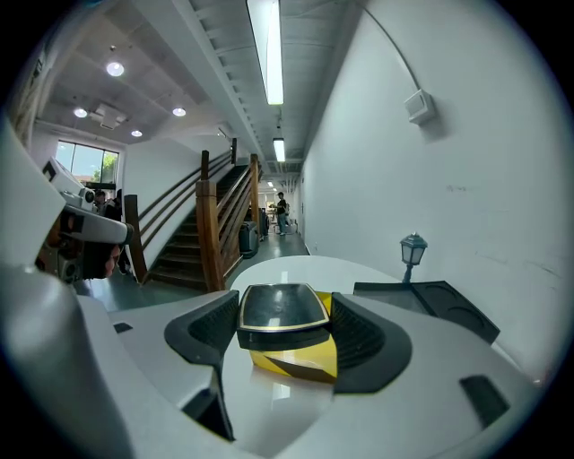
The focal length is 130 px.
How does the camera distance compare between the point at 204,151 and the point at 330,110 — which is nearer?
the point at 330,110

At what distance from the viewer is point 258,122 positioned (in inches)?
81.99

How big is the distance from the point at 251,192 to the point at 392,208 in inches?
119.48

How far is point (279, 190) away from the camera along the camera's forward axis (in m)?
4.141

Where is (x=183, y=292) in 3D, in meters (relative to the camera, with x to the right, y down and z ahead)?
(-1.328, 0.846, 1.366)

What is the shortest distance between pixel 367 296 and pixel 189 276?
201.5cm

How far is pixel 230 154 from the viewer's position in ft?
14.816

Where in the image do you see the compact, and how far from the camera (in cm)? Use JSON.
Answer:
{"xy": [282, 312], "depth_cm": 7.7}

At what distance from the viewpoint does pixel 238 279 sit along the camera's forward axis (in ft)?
1.536

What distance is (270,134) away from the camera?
2531mm

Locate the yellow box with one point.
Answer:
[297,362]

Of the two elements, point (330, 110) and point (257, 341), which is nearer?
point (257, 341)

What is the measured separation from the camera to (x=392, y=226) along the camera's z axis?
484mm

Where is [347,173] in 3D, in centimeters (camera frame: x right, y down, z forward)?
(44.3, -39.2, 91.3)

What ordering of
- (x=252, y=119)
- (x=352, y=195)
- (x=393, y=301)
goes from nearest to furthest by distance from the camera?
1. (x=393, y=301)
2. (x=352, y=195)
3. (x=252, y=119)

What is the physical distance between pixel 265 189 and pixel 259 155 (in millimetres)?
1115

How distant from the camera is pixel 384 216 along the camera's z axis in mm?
537

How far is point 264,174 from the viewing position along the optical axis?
4.003 metres

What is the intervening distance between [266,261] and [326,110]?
1.684 m
